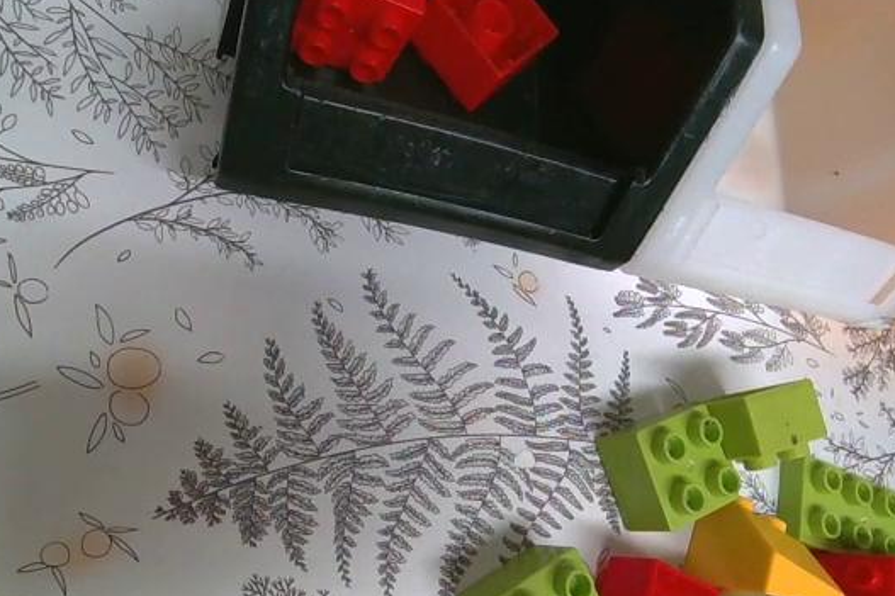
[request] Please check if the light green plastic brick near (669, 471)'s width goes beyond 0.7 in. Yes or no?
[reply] Yes.
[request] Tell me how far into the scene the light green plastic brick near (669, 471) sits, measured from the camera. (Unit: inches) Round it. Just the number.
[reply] 8
